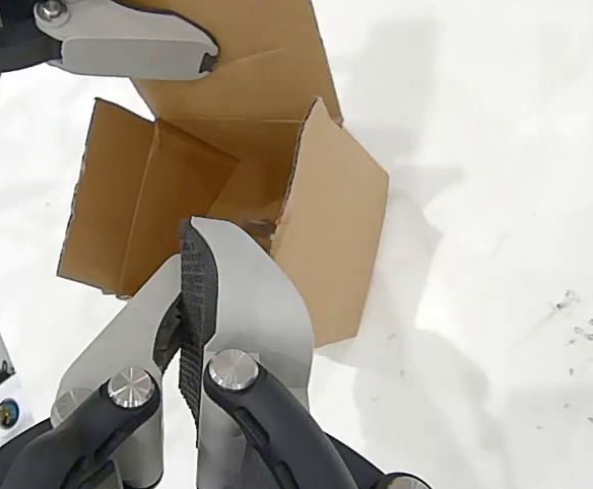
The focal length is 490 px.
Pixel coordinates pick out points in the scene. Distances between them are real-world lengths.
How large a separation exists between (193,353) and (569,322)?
178 mm

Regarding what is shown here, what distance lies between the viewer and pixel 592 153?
8.97 inches

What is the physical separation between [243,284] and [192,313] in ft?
0.053

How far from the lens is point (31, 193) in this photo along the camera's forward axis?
0.345 meters

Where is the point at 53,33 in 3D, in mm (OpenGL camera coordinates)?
(-70, 59, -128)

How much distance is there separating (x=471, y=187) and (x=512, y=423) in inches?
4.07

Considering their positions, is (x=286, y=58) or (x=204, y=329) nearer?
(x=204, y=329)

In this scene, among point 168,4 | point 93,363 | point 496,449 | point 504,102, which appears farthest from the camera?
point 504,102

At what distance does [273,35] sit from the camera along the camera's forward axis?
14.3 centimetres

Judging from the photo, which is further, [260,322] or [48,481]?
[260,322]

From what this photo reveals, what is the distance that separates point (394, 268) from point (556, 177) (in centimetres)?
8.0

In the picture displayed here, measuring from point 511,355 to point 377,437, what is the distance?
70 millimetres

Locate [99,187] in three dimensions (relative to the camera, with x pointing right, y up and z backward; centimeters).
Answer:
(-8.1, 2.0, -18.2)

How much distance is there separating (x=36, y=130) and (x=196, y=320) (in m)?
0.337

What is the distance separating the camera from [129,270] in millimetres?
197

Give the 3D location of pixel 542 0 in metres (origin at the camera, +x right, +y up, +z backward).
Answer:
(0.112, 0.111, -0.246)

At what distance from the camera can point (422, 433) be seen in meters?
0.228

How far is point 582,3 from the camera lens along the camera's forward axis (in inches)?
9.44

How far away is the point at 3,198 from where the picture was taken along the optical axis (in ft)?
1.167

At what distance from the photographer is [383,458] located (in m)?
0.231

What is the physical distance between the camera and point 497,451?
217 mm

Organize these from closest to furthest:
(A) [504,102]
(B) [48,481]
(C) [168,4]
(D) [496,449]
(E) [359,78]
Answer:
(B) [48,481] < (C) [168,4] < (D) [496,449] < (A) [504,102] < (E) [359,78]

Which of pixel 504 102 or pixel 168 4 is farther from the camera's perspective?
pixel 504 102
